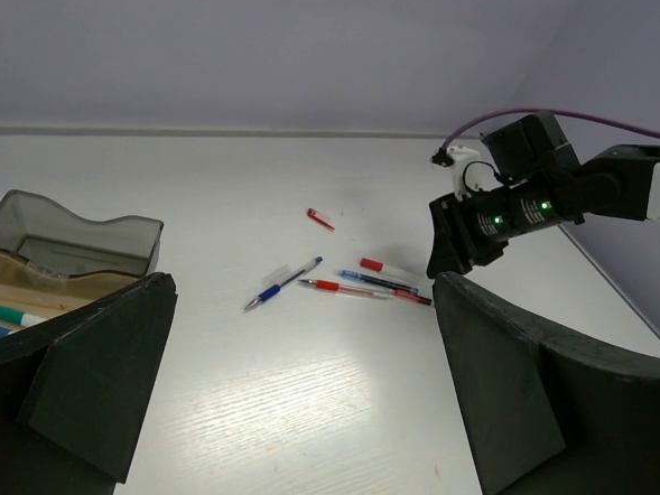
I'm aiming for the teal-capped marker near (1, 313): left or right from here? Answer: left
Distance between end-effector fingertips and the blue pen near (273, 290)? Answer: 39.2 centimetres
Compute the distance along the gripper's forward axis from the finger tips to the teal-capped marker near (1, 313). Answer: 12.3 centimetres
